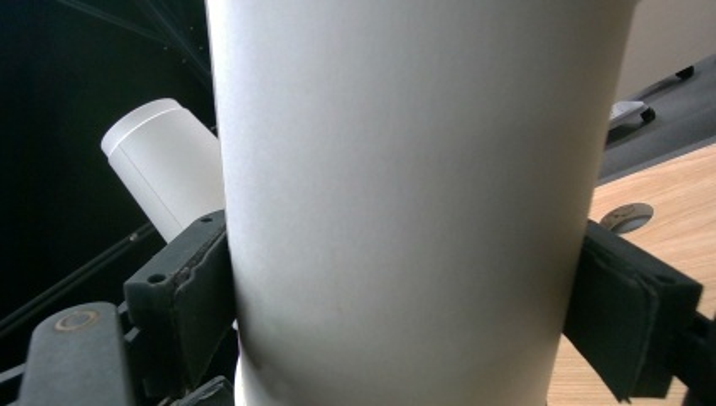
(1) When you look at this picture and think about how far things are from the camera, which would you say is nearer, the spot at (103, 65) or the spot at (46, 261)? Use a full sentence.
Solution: The nearer to the camera, of the spot at (103, 65) and the spot at (46, 261), is the spot at (46, 261).
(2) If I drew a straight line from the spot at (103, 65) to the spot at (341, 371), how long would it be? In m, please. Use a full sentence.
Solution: A string stretched from the spot at (103, 65) to the spot at (341, 371) would measure 1.931m.
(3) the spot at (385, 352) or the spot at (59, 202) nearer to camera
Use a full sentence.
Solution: Of the spot at (385, 352) and the spot at (59, 202), nearest the camera position is the spot at (385, 352).
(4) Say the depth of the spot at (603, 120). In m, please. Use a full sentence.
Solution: The camera sees the spot at (603, 120) at a depth of 0.060m.
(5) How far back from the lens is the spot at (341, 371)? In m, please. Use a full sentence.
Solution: The distance between the lens and the spot at (341, 371) is 0.066m.
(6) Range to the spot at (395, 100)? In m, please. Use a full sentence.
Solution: The distance from the camera to the spot at (395, 100) is 0.051m.
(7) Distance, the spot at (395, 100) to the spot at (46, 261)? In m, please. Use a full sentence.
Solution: A straight line from the spot at (395, 100) to the spot at (46, 261) would be 1.434m long.
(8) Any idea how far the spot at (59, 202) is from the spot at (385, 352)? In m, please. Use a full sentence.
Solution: Between the spot at (59, 202) and the spot at (385, 352), the distance is 1.498m.
